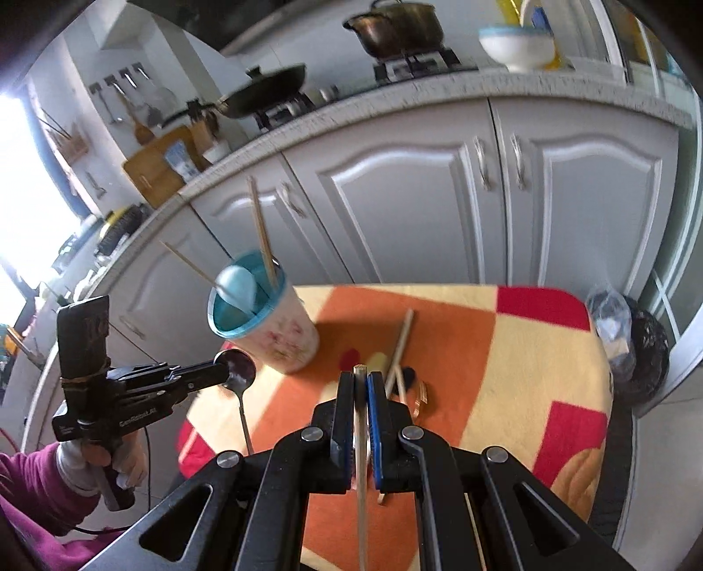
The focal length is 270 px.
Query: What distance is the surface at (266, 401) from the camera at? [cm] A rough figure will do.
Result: About 36 cm
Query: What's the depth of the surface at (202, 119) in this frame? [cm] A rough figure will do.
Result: About 77 cm
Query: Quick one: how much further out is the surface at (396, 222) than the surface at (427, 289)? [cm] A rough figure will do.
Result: About 22 cm
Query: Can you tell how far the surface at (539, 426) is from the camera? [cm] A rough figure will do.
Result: About 20 cm
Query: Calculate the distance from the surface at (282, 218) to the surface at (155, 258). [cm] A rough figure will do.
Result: About 43 cm
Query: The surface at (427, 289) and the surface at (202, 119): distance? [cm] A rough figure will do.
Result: About 112 cm
